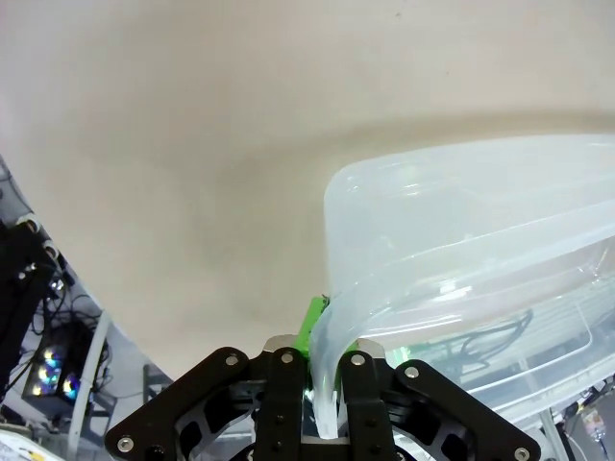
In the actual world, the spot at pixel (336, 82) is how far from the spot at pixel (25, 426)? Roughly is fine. 71 in.
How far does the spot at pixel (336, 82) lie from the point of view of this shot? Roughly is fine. 6 in.
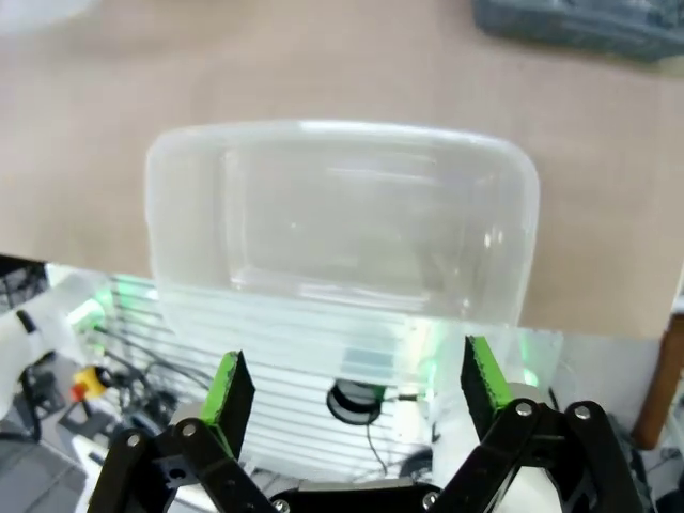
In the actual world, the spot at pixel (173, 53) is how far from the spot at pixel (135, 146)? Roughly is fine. 5 in.
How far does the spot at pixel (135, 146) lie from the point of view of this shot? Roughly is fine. 17 in.
